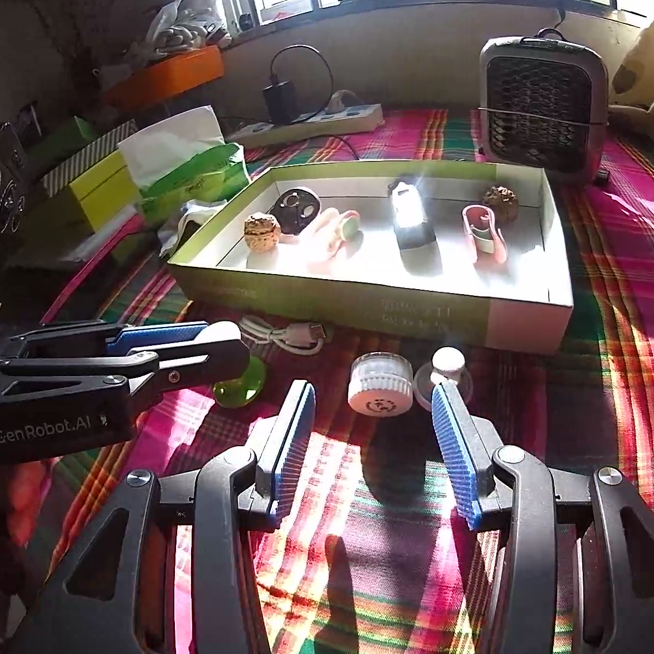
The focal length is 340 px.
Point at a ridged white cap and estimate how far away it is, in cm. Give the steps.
Pixel: (380, 389)
Edge pixels: (348, 394), (412, 394)
Size in pixels = 412 - 348 = 64 px
Real size ≈ 2.5 cm
Distance from the camera = focal length * real size / size in pixels = 340 * 2.5 / 64 = 13.3 cm
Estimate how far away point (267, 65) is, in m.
0.549
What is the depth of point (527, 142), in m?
0.252
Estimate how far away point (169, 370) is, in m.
0.109
